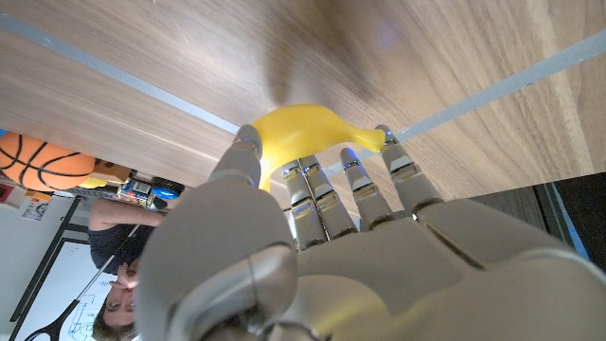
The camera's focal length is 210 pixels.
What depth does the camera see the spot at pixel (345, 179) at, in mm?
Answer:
344
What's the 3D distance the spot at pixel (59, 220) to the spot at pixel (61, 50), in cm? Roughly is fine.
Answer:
192
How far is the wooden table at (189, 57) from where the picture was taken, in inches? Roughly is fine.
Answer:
7
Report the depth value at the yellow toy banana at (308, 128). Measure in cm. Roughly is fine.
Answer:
13
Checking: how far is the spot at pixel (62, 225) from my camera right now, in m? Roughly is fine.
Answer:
1.35
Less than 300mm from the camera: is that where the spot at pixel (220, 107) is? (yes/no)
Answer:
Yes.
